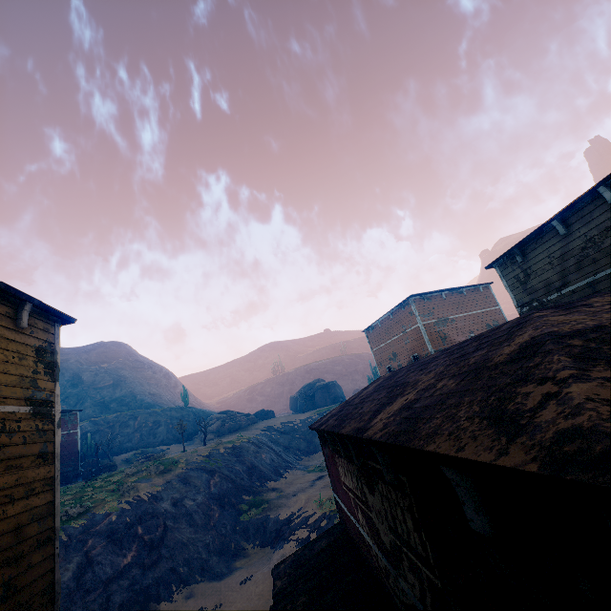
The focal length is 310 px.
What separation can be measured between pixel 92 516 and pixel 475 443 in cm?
2559

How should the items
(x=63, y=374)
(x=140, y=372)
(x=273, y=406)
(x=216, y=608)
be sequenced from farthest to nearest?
(x=273, y=406) → (x=140, y=372) → (x=63, y=374) → (x=216, y=608)

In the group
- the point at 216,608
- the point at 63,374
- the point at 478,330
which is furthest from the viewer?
the point at 63,374

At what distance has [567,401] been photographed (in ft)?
5.00

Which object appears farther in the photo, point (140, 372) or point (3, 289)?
point (140, 372)

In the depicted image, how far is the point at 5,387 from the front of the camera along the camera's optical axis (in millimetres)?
5320

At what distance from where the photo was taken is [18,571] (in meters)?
4.80

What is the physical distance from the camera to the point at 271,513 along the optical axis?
22.6 meters

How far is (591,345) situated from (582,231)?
31.1 feet

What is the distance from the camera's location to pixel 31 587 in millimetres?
4965

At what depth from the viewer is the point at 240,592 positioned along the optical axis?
1579 centimetres

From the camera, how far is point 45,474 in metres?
5.75

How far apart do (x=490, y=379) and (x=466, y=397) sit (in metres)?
0.25

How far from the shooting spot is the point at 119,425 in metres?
48.9

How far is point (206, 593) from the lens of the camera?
16734mm

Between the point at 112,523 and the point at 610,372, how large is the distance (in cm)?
2549

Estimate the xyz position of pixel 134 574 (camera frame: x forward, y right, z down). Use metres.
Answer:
(17.12, -9.61, 15.06)

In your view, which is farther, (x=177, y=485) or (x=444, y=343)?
(x=177, y=485)

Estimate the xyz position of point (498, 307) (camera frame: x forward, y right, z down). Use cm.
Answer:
(2481, 1570, 19)

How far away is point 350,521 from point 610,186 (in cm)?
1104

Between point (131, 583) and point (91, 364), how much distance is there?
66283mm

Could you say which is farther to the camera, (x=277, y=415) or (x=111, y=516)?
(x=277, y=415)

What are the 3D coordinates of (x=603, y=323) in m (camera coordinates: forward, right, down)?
(2.57, 2.51, 0.15)
